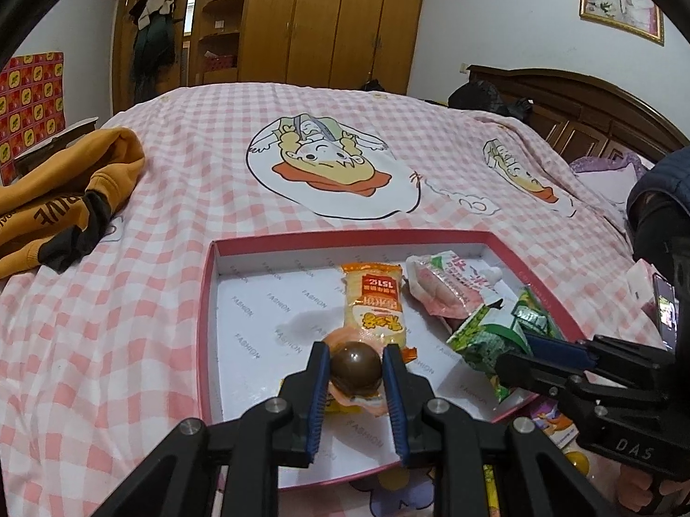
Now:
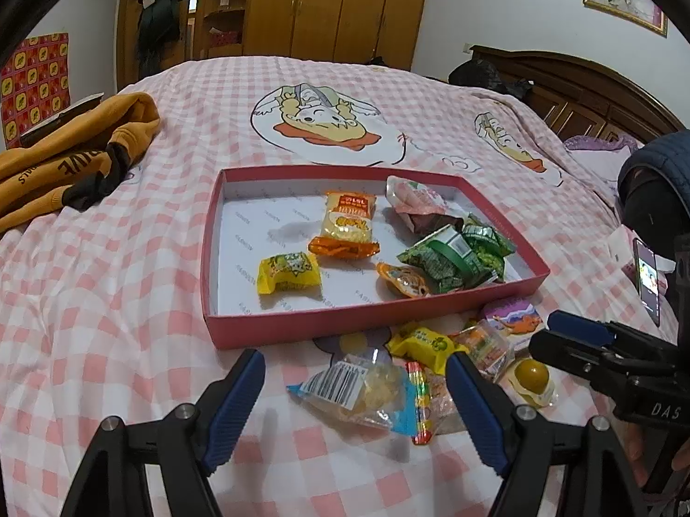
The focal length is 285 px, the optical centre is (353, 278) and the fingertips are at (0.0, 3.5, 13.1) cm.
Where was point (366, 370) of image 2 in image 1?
out of view
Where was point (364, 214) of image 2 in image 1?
[394, 305]
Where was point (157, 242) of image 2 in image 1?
[140, 348]
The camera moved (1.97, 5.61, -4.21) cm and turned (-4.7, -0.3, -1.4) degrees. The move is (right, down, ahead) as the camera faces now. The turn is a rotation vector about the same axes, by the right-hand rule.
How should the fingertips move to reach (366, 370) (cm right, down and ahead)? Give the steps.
Same point in image 1: out of view, so can't triangulate
Estimated depth ≈ 12.9 cm
Right of the camera = (x - centre x) · depth / focal length = (366 - 353) · 12.9 / 285 = 0.6 cm
Down from the camera = (y - centre y) · depth / focal length = (370 - 278) · 12.9 / 285 = 4.2 cm
From the fingertips = (right, down, depth) - fingertips = (0.6, 4.2, 12.9) - (0.0, 3.5, 13.1) = (0.6, 0.7, -0.2) cm
Between the fingers? yes
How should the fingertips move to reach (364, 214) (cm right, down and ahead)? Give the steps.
Same point in image 1: (394, 305)
Lens distortion: small
Corrected for the turn = (394, 305) rotated by (4.7, 0.3, 1.4) degrees = (395, 283)
Shift in y = 283 - 214 = 69 px
Pixels from centre = 283 - 278 = 5 px
Depth = (focal length · move down - pixels from centre · move ahead) / shift = (285 · 5.61 - 5 · (-4.21)) / 69 = (1598.85 - (-21.05)) / 69 = 1619.9 / 69 = 23.5 cm
Right of the camera = (x - centre x) · depth / focal length = (364 - 353) · 23.5 / 285 = 0.9 cm
Down from the camera = (y - centre y) · depth / focal length = (214 - 278) · 23.5 / 285 = -5.3 cm
From the fingertips = (right, down, depth) - fingertips = (0.9, -5.3, 23.5) - (0.0, 3.5, 13.1) = (0.9, -8.8, 10.4) cm
Between the fingers? no
